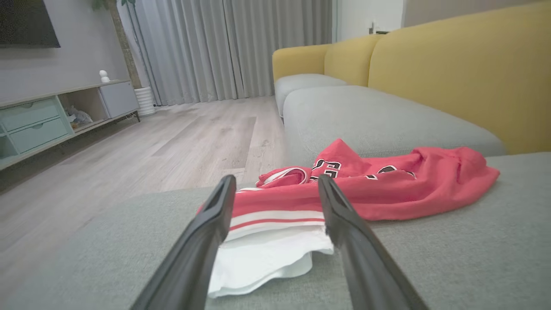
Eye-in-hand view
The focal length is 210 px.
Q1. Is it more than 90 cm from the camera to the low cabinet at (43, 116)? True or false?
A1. True.

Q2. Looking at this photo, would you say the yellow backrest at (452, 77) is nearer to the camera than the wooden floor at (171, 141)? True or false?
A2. True.

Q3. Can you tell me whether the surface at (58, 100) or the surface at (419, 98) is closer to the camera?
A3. The surface at (419, 98).

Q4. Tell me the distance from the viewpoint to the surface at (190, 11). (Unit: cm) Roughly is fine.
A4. 294 cm.

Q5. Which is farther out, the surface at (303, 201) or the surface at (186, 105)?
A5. The surface at (186, 105).

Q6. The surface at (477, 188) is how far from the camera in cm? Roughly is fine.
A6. 26 cm.

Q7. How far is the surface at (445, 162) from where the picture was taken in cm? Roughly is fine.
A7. 30 cm.

